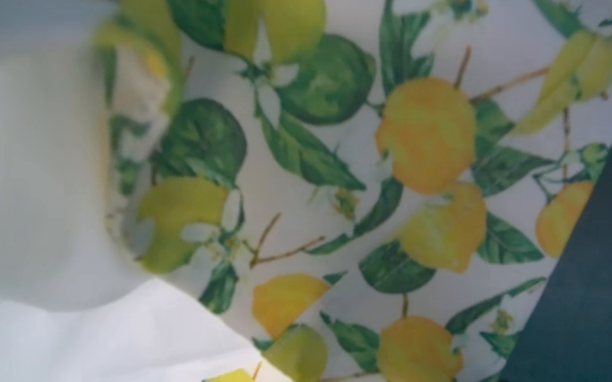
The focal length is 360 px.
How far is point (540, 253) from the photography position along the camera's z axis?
118 millimetres

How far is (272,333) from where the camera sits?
130 mm

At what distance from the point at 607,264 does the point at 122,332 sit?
0.18m

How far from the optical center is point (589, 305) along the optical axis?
124 mm

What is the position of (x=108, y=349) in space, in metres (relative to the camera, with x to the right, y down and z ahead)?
(-0.066, 0.052, 0.139)

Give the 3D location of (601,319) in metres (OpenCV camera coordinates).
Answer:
(0.124, 0.050, 0.125)

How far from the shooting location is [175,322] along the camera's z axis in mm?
136

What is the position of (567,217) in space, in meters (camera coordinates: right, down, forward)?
(0.097, 0.009, 0.115)

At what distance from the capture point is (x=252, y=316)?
12.9 centimetres

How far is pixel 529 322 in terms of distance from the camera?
0.13m

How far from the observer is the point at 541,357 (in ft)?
0.43

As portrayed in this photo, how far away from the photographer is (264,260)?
0.13 metres

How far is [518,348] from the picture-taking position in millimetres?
131
